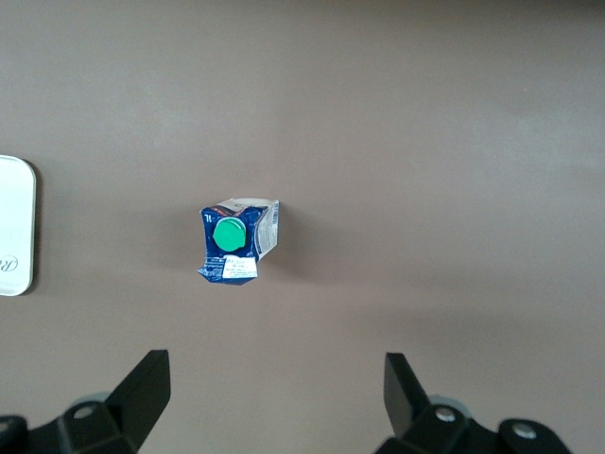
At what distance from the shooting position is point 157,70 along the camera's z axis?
0.535 m

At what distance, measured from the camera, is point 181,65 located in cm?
53.4

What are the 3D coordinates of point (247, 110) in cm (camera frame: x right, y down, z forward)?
(-8.6, -17.5, 54.2)

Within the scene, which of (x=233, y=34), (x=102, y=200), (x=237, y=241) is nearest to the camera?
(x=237, y=241)

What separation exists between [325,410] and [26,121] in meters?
0.656

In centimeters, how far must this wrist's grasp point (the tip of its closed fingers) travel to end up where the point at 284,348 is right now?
45.2

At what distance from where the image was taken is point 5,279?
576mm

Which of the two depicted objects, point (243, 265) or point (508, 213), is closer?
point (243, 265)

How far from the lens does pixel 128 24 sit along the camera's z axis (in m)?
0.527

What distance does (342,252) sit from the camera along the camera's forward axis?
0.571 meters

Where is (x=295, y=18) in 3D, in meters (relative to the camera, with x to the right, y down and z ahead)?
(-0.014, -0.302, 0.522)

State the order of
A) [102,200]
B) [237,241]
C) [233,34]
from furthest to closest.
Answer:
[102,200], [233,34], [237,241]

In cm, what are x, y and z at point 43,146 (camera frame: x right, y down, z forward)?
(-40.0, -12.6, 55.3)

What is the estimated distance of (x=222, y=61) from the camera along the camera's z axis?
0.532m

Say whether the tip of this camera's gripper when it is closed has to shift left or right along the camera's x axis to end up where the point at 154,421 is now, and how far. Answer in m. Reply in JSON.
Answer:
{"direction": "left", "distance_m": 0.045}

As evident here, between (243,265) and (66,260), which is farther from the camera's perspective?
(66,260)

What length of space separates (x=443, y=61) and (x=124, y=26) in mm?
468

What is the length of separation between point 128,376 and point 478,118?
0.564 m

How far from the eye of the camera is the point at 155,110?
21.40 inches

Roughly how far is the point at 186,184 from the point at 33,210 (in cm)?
24.3

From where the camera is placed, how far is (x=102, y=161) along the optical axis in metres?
0.556

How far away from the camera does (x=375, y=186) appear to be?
1.822 feet

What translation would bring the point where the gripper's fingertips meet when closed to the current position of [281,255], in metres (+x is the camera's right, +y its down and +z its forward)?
(-0.026, -0.017, 0.409)

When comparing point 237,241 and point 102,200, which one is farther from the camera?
point 102,200

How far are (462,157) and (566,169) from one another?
16.0 centimetres

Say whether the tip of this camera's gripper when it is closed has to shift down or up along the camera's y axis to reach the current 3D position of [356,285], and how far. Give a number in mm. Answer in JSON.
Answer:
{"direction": "down", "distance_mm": 30}

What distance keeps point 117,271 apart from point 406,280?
458 millimetres
